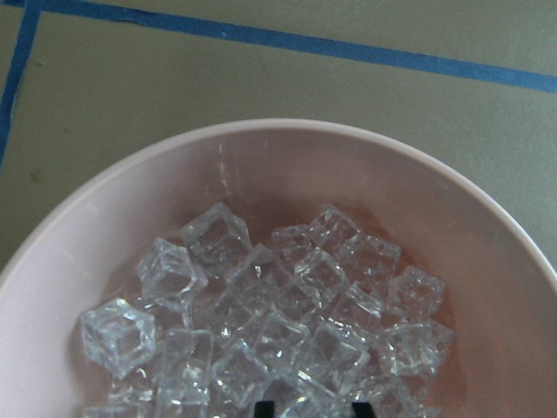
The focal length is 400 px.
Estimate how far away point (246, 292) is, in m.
0.178
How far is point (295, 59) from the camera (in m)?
0.236
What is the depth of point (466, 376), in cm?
17.5
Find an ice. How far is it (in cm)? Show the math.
Pixel: (117, 331)
Endpoints: (86, 353), (153, 323)
Size in the image = sqrt((153 - 86)**2 + (353 - 323)**2) = 73 px
Real size ~ 3.1 cm
Distance from the camera = focal length * real size / size in the image = 400 * 3.1 / 73 = 17.0 cm
